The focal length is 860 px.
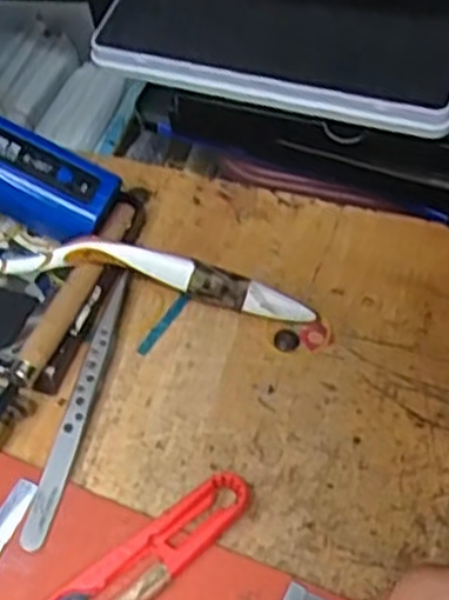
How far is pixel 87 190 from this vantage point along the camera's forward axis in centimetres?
35.7

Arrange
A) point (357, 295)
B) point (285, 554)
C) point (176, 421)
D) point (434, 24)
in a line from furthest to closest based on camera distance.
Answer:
point (434, 24)
point (357, 295)
point (176, 421)
point (285, 554)

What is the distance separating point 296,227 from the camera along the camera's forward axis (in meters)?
0.39

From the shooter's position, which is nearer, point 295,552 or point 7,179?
point 295,552

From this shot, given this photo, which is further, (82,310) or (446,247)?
(446,247)

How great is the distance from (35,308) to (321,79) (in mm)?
161

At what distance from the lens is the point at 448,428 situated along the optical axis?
0.33m

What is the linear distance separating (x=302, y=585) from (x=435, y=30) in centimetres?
26.0

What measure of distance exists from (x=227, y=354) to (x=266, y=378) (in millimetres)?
19

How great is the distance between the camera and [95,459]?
326 millimetres

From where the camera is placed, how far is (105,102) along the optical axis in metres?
0.56

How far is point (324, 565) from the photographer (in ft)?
1.00

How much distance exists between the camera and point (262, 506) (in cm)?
31.6

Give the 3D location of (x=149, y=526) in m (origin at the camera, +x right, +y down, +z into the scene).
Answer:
(-0.026, 0.080, 0.299)

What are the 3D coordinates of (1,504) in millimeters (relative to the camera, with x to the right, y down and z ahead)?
(-81, 74, 307)

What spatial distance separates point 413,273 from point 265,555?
0.14m

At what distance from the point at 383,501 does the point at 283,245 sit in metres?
0.12

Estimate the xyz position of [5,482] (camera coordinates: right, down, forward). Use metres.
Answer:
(-0.081, 0.068, 0.312)

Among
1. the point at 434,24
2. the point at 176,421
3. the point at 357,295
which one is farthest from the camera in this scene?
the point at 434,24

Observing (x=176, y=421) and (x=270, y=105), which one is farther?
(x=270, y=105)

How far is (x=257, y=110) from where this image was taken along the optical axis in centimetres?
40.1

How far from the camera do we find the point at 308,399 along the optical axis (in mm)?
343

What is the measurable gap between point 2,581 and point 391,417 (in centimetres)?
15.8
